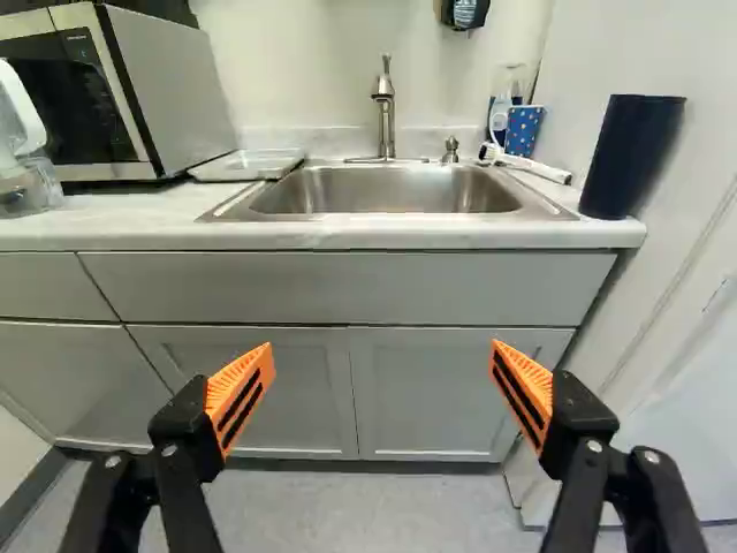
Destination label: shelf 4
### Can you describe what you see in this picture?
Two orange-tipped gripper fingers are held in front of a kitchen counter with a sink, a microwave and grey cabinets below.

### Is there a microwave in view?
Yes, there is a microwave.

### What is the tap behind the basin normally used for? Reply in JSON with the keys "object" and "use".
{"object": "tap", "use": "running water into the sink for washing and rinsing"}

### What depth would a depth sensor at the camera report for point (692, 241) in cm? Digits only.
34.8

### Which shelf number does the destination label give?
The label gives shelf 4.

